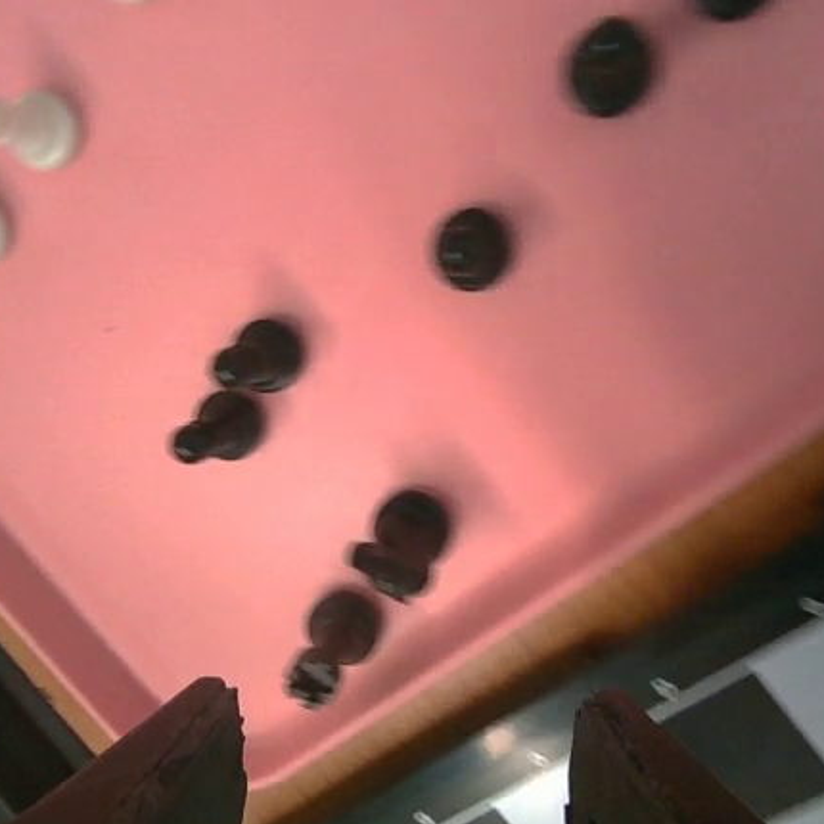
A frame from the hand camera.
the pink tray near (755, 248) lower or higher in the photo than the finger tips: higher
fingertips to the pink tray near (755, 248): 6 centimetres to the right, 5 centimetres up and 7 centimetres forward
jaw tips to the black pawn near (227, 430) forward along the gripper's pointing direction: 7 centimetres
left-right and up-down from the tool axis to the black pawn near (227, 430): 4 centimetres to the left and 1 centimetre up
